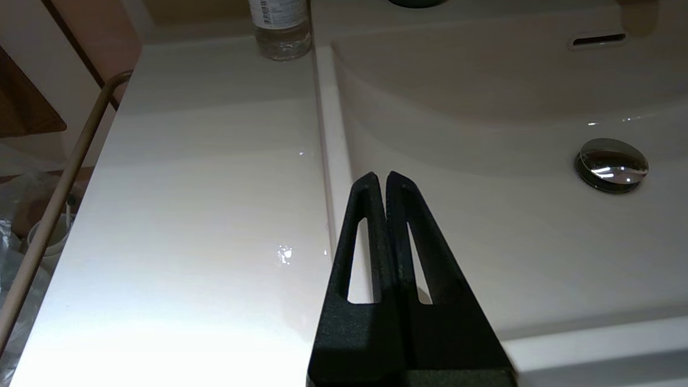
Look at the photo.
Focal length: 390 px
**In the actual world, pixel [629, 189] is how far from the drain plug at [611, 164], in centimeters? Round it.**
3

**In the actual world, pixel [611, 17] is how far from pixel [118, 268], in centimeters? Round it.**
54

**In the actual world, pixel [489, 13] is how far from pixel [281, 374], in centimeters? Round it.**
40

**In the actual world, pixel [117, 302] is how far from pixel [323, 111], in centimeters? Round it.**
21

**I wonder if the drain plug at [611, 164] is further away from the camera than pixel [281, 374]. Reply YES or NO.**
YES

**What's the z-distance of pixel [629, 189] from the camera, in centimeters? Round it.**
40

